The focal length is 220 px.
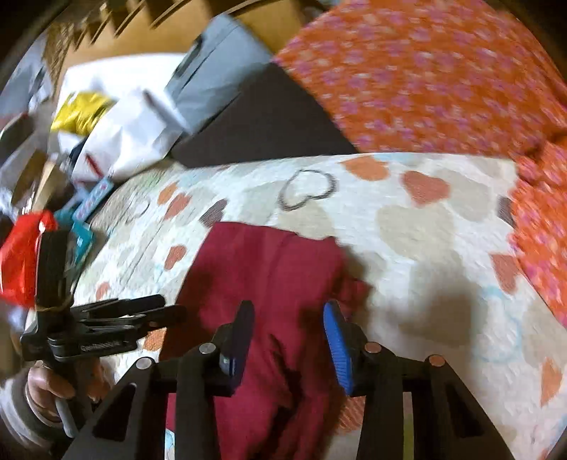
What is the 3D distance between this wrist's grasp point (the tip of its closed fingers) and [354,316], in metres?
0.126

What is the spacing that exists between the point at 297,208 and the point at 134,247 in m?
0.435

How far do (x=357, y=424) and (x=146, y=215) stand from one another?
67.9cm

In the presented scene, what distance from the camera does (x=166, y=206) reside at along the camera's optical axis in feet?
1.777

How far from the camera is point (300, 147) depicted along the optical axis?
19.10 inches

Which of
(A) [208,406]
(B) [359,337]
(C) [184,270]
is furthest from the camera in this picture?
(C) [184,270]

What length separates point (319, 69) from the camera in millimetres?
318

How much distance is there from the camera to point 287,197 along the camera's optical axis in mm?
381

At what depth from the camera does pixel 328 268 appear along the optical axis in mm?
201

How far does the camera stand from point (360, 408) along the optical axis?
15.5 centimetres

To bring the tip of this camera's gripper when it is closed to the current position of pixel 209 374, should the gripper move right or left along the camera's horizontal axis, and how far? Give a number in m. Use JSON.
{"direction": "left", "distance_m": 0.029}

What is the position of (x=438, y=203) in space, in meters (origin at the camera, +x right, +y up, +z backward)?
(0.231, 0.071, -0.266)

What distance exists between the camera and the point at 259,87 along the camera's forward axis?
15.66 inches

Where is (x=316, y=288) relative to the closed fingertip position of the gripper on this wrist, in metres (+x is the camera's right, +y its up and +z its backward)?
(0.028, 0.003, -0.064)

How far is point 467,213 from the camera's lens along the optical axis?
0.239 metres

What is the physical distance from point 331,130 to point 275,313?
1.360 feet

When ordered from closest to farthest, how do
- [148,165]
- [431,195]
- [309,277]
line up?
[309,277]
[431,195]
[148,165]

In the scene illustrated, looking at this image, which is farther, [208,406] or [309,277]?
[309,277]

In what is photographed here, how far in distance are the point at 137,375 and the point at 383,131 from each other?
51.1 centimetres

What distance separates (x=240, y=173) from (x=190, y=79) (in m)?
0.369

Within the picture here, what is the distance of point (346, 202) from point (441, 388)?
12.09 inches

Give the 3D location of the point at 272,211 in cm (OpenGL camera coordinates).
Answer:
(-2.1, 6.9, -37.4)

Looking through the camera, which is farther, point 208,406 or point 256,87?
point 256,87

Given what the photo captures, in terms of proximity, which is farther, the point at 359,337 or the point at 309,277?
the point at 309,277

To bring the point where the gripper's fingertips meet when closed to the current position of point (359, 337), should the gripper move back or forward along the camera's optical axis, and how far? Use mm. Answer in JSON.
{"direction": "back", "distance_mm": 44}

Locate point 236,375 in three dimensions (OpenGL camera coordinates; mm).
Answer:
(-18, -47, -71)

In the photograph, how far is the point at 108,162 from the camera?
563 mm
